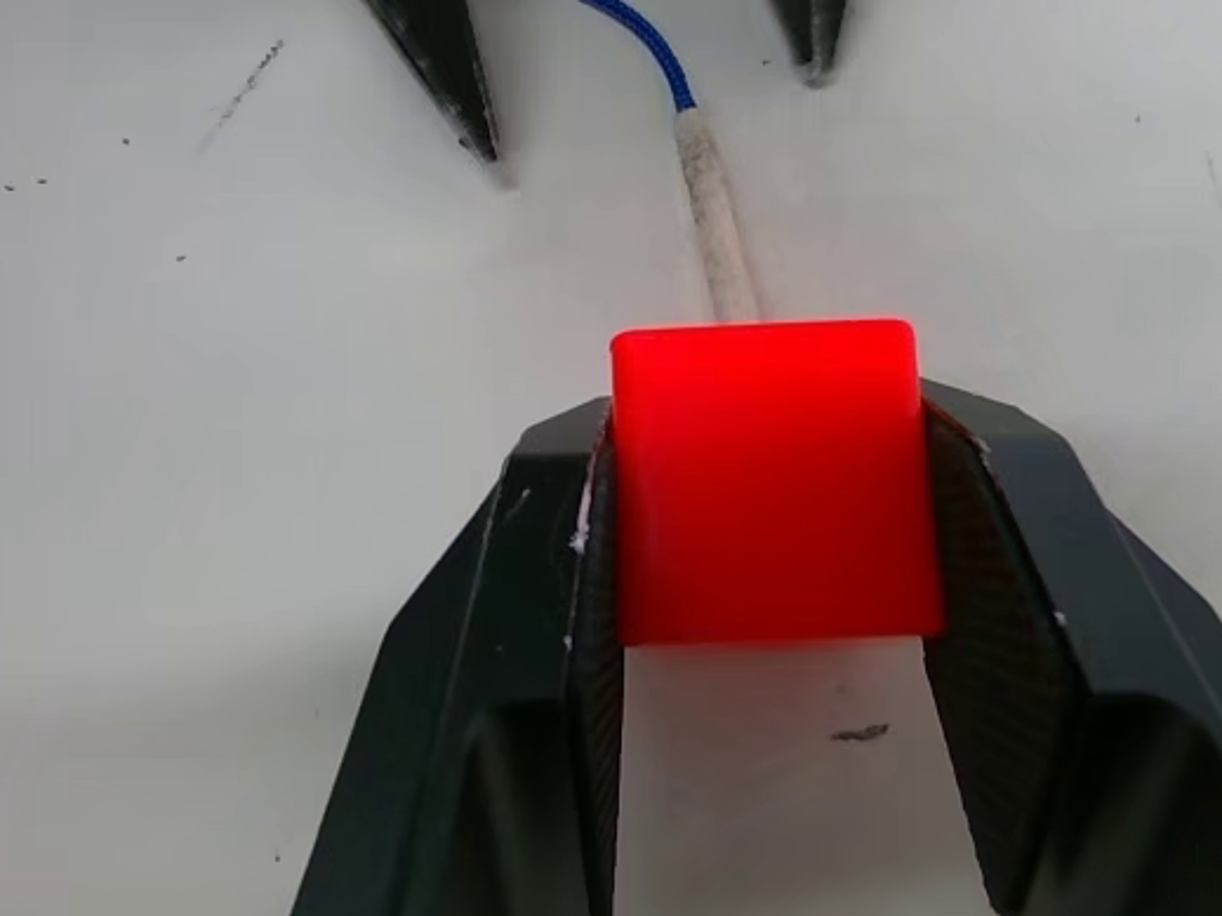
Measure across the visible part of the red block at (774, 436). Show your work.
Physical size ≈ 2.8 cm
Edge pixels: (771, 326), (782, 641)
Size in pixels = √((782 − 771)² + (641 − 326)²) = 315 px
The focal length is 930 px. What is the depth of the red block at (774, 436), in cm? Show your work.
Depth = focal length × physical size ÷ size in pixels = 930 × 2.8 ÷ 315 = 8.3 cm
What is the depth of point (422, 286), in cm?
11.7
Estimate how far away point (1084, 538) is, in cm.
6.5
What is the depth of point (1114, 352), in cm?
11.3
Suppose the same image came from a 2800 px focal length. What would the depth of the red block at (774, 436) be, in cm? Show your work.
Depth = focal length × physical size ÷ size in pixels = 2800 × 2.8 ÷ 315 = 24.9 cm
